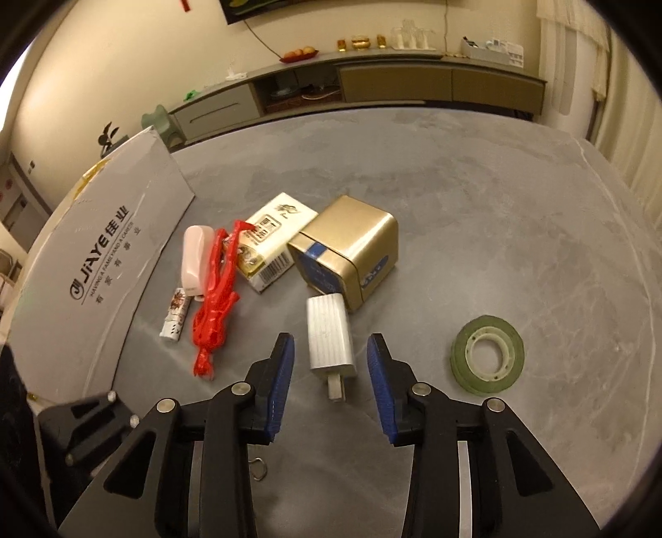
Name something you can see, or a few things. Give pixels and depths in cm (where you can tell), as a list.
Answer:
- table (454,199): 20.7 cm
- charger plug (332,334): 13.0 cm
- tape roll (489,359): 12.8 cm
- cigarette pack (272,244): 18.1 cm
- tin box (352,244): 13.8 cm
- cardboard box (94,265)

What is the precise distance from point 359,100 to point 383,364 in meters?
1.40

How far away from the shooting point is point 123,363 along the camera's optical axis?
0.586ft

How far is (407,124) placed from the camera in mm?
308

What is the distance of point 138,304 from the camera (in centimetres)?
21.6

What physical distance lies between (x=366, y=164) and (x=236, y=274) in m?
0.18

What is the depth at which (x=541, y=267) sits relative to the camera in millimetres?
150

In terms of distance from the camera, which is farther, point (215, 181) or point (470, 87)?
point (470, 87)

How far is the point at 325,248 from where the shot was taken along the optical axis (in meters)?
0.14

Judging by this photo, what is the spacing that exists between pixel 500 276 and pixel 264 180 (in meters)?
0.27

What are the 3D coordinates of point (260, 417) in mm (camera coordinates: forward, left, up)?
(67, 20, -44)

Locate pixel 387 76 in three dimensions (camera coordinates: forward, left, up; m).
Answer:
(0.956, -0.293, 0.977)

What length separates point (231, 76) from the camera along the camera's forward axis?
3.920 feet

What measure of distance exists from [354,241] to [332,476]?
0.14 metres

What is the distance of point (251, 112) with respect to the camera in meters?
1.24

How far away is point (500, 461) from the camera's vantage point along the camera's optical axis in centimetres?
4.1

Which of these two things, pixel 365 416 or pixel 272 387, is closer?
pixel 272 387

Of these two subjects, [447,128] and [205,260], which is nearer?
[205,260]
